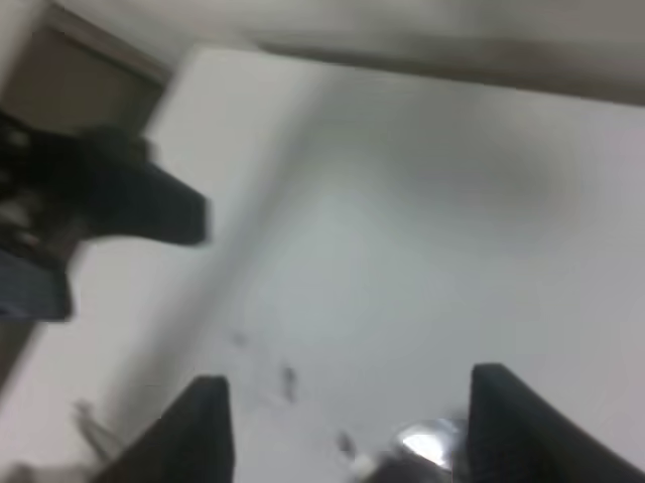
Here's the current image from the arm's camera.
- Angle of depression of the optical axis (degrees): 34°
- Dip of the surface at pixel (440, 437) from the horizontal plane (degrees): 32°
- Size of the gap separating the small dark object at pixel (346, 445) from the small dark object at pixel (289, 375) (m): 0.05 meters
